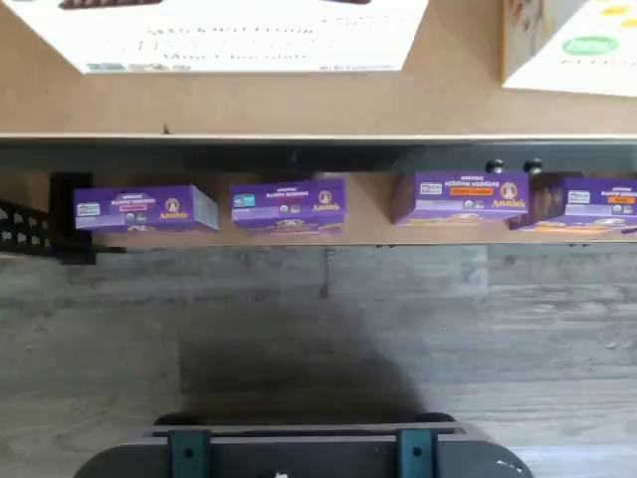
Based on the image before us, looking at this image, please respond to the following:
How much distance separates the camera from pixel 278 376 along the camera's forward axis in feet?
3.190

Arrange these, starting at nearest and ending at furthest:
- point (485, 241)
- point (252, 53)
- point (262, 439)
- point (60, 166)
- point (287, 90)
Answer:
point (252, 53), point (287, 90), point (60, 166), point (262, 439), point (485, 241)

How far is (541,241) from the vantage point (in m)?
0.931

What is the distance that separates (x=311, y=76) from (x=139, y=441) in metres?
0.512

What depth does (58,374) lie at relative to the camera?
0.970 metres

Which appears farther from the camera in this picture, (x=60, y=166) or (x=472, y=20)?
(x=60, y=166)

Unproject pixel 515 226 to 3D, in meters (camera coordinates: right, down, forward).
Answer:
(0.282, -0.035, 0.901)

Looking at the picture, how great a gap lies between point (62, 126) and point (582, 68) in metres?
0.221

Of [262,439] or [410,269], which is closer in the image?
[262,439]

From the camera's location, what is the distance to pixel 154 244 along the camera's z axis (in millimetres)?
934

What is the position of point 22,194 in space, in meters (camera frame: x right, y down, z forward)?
(-0.456, -0.082, 0.904)

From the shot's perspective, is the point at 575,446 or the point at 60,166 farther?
the point at 575,446

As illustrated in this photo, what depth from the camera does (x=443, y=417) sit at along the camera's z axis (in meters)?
0.851

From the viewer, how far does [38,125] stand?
26.8cm

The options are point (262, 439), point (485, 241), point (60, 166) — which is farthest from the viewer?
point (485, 241)

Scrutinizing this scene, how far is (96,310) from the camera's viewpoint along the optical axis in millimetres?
977

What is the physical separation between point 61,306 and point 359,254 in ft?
1.612

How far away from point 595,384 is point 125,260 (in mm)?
790

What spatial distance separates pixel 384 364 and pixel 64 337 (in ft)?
1.705

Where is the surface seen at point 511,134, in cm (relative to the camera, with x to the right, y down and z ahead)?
(8.3, -5.2, 27.1)

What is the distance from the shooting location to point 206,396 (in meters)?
0.969

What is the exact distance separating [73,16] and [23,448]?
94.1cm

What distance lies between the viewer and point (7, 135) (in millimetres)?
268
